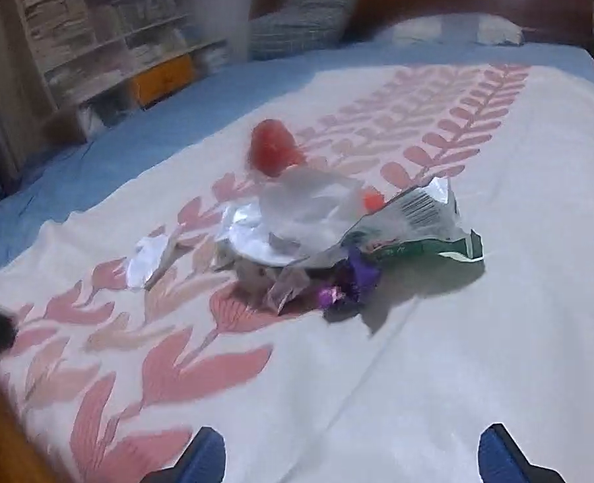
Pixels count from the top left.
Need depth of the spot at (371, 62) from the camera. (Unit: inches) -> 48.4 in
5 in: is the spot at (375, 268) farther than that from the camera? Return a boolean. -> True
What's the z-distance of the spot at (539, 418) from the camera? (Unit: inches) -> 6.8 in
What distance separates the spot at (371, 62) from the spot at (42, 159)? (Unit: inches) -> 63.8 in
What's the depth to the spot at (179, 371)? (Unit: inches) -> 10.1 in
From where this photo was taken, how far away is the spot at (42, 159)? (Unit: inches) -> 69.6 in
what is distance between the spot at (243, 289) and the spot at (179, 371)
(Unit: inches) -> 3.6 in
